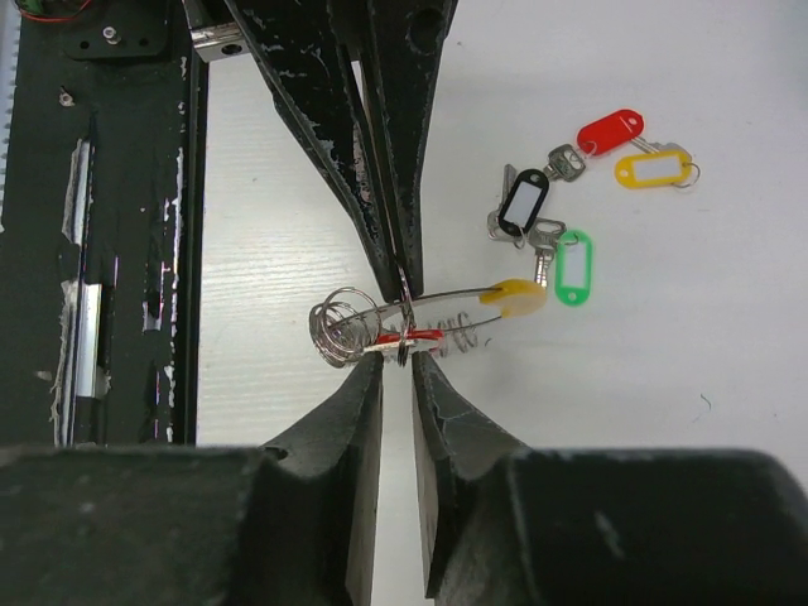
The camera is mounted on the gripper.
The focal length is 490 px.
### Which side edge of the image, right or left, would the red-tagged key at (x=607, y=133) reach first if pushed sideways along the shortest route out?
right

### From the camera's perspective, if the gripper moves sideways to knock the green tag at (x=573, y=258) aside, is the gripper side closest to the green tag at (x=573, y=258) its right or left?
right

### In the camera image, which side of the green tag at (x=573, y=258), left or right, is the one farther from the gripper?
right

